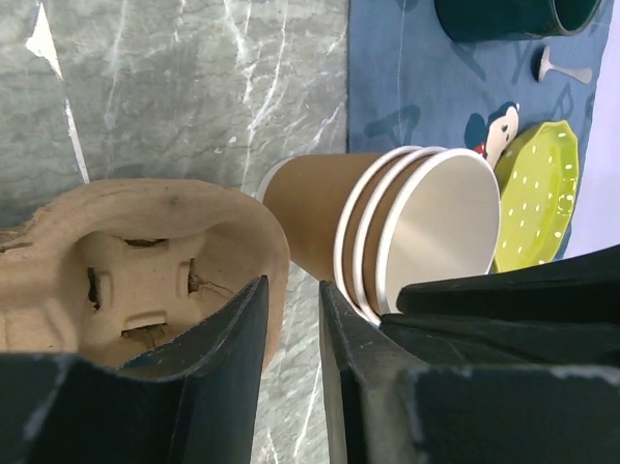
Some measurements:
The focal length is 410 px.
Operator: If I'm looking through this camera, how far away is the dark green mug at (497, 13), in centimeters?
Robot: 27.4 cm
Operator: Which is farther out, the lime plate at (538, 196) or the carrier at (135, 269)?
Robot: The lime plate
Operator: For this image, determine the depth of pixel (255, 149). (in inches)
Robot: 9.5 in
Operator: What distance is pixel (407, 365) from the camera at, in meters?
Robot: 0.074 m
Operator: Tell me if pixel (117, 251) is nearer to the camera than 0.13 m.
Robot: No
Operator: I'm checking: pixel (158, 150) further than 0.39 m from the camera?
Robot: No
